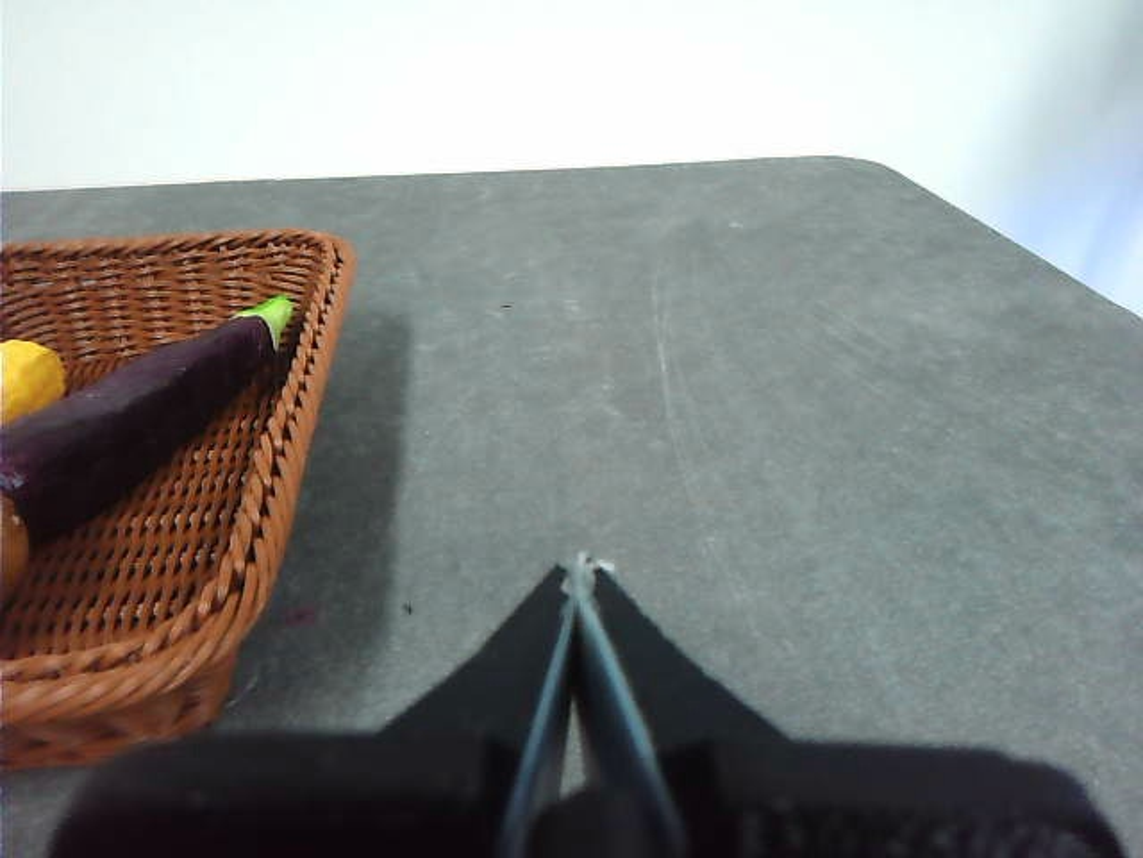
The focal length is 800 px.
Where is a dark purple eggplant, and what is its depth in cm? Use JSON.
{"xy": [77, 454], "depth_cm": 27.9}
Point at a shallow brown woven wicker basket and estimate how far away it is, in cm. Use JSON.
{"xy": [140, 671], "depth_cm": 19.2}
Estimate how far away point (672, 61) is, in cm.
69.3
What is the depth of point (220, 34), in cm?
62.2
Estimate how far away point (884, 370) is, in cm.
42.8
